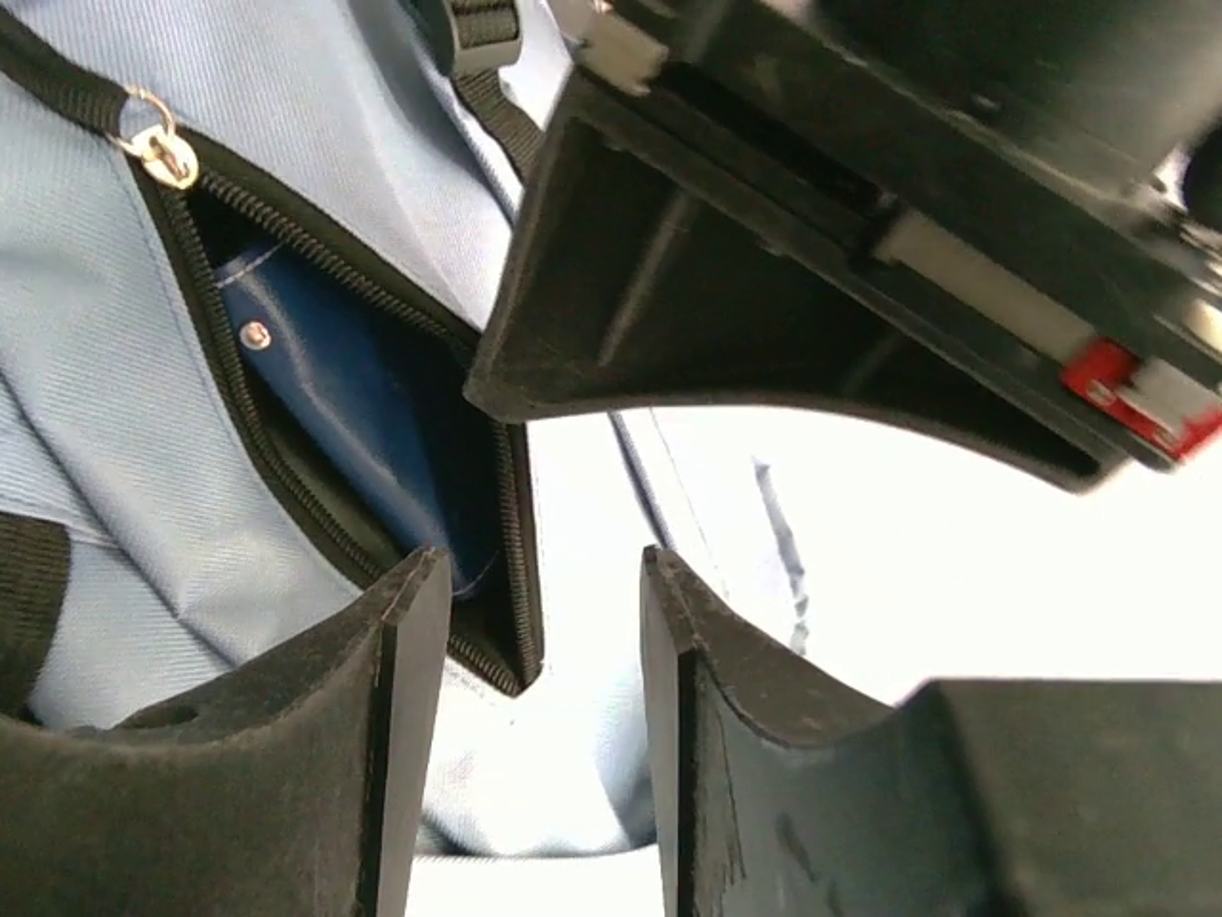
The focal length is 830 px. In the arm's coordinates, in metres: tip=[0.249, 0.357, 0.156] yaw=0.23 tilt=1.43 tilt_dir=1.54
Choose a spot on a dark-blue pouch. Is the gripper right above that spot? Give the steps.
Dark-blue pouch: pixel (361, 377)
Where the gripper would land: (542, 565)
Gap right in the image ≈ 0.004 m
Gap up in the image ≈ 0.055 m
Image right, in the arm's axes = (cos(yaw), sin(yaw)) = (cos(0.23), sin(0.23)) = (0.974, 0.228)
Image up, in the arm's axes = (-sin(yaw), cos(yaw)) = (-0.228, 0.974)
Move = gap right * image right + gap up * image up = 0.004 * (0.974, 0.228) + 0.055 * (-0.228, 0.974) = (-0.009, 0.054) m
Goal = tip + move = (0.249, 0.357) + (-0.009, 0.054) = (0.240, 0.411) m
Distance to move = sqrt((-0.009)^2 + 0.054^2) = 0.055 m
Lined up (within 0.02 m)? 0.055 >= 0.02, so no
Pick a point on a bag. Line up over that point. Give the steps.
Bag: pixel (75, 419)
Where the gripper would land: (542, 565)
Gap right in the image ≈ -0.046 m
Gap up in the image ≈ 0.028 m
Image right, in the arm's axes = (cos(yaw), sin(yaw)) = (cos(0.23), sin(0.23)) = (0.974, 0.228)
Image up, in the arm's axes = (-sin(yaw), cos(yaw)) = (-0.228, 0.974)
Move = gap right * image right + gap up * image up = -0.046 * (0.974, 0.228) + 0.028 * (-0.228, 0.974) = (-0.051, 0.017) m
Goal = tip + move = (0.249, 0.357) + (-0.051, 0.017) = (0.198, 0.374) m
Distance to move = sqrt((-0.051)^2 + 0.017^2) = 0.054 m
Lined up to begin with (within 0.02 m)? 0.054 >= 0.02, so no
